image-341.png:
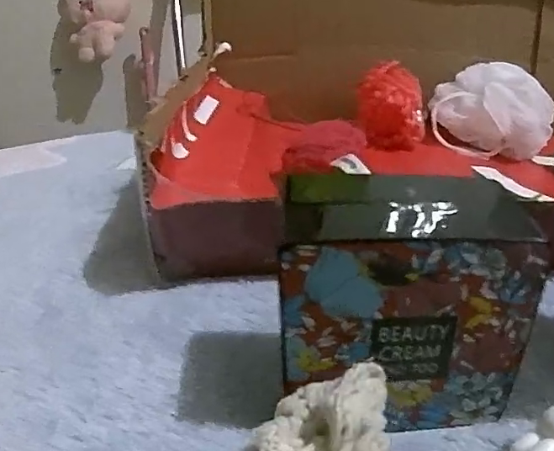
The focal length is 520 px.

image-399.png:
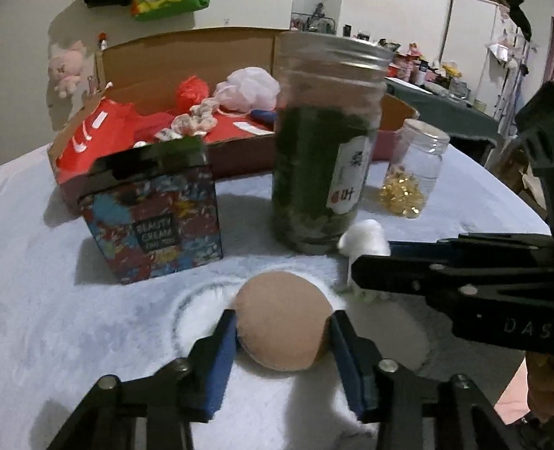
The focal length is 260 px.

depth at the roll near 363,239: 0.143 m
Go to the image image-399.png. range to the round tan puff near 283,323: 0.106 m
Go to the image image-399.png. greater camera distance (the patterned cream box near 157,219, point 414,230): Point 414,230
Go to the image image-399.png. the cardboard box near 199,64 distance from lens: 0.346 m
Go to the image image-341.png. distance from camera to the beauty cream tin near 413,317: 0.123 m
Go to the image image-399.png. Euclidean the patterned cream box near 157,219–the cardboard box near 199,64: 0.352 m
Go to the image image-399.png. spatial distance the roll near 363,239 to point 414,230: 0.078 m
